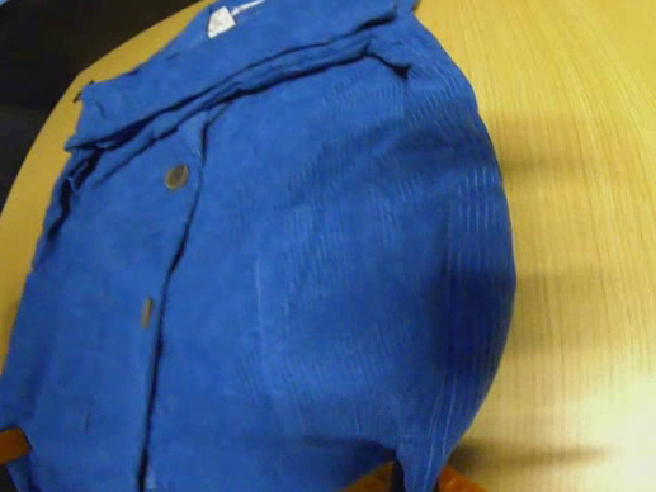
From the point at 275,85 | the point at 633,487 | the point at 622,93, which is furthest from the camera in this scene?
the point at 275,85

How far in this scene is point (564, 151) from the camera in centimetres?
18.0

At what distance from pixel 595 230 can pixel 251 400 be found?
0.192 metres

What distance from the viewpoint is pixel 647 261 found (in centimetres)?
14.0

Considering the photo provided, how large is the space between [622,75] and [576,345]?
19.5cm

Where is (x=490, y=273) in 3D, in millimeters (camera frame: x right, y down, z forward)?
(68, 12, 162)

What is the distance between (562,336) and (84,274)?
1.127ft

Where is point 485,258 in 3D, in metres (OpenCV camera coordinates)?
(0.067, 0.005, 0.165)

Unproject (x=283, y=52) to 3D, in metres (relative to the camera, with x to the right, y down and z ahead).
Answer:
(-0.041, -0.170, 0.282)

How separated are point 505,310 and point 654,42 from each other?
25.5 cm

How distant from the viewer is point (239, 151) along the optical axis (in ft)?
0.884

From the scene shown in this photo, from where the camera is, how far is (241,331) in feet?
0.681

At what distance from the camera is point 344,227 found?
205mm

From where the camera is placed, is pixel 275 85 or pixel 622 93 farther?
pixel 275 85

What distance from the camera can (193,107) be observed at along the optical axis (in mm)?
302

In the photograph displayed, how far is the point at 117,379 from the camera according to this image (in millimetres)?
238

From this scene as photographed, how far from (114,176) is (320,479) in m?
0.332

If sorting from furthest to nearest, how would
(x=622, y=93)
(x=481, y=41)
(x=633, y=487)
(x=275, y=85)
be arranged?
(x=275, y=85) > (x=481, y=41) > (x=622, y=93) > (x=633, y=487)

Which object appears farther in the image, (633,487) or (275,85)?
(275,85)

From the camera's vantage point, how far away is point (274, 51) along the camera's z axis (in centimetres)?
29.0

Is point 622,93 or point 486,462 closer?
point 486,462

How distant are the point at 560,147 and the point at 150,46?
0.619m

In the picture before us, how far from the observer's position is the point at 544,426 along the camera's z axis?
132mm
